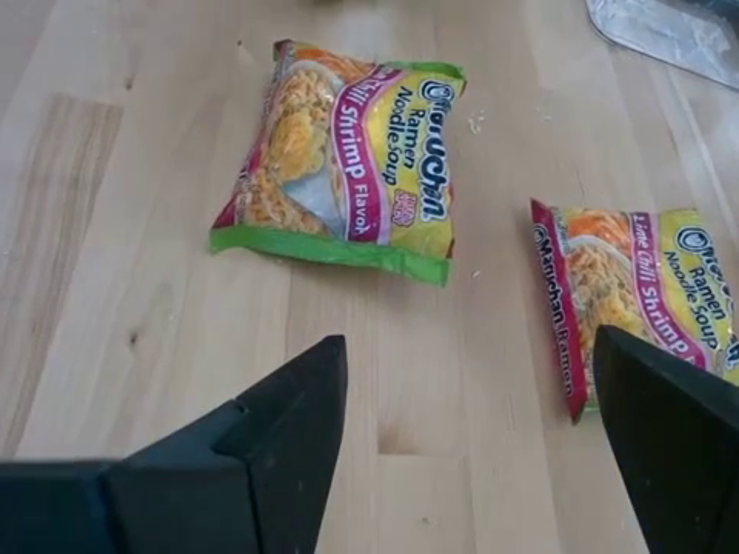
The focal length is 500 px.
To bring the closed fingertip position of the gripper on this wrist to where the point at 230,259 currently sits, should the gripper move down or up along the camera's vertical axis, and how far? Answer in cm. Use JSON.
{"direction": "up", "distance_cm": 2.7}

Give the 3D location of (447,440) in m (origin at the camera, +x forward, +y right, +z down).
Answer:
(0.237, 0.038, 0.079)

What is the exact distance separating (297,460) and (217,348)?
15.9 centimetres

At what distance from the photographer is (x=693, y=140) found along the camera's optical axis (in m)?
0.44

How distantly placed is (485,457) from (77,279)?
0.659 feet

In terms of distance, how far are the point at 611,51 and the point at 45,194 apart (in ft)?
1.57

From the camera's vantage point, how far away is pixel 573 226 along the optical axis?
29.2 centimetres

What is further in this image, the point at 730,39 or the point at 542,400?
the point at 730,39

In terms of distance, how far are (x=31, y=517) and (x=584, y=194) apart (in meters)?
0.38

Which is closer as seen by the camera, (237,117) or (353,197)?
(353,197)

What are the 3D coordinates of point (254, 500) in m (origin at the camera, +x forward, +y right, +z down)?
(0.062, -0.014, 0.027)

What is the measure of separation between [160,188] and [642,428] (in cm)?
24.3

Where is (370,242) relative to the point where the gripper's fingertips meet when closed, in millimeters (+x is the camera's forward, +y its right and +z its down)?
(136, -20, -36)

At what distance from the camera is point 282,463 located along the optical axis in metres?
0.07

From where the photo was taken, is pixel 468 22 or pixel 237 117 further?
pixel 468 22

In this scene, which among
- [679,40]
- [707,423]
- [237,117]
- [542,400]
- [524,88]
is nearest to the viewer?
[707,423]

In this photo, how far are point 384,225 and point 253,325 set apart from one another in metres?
0.08

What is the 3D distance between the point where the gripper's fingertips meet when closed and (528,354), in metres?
0.18

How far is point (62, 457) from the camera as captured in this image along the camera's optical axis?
0.19 metres

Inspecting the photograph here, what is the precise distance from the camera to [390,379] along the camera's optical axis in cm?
24.3

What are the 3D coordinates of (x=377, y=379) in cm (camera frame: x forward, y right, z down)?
(24.1, 0.5, 4.9)

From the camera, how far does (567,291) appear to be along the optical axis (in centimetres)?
28.0

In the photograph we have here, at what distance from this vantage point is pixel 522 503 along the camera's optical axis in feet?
0.77

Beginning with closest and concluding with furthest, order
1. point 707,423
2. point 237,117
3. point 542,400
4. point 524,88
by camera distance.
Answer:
point 707,423, point 542,400, point 237,117, point 524,88

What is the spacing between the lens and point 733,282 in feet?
1.21

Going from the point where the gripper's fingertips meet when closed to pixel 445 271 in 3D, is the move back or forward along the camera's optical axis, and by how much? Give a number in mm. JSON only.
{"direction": "forward", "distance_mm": 136}

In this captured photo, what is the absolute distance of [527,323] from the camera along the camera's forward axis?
286 mm
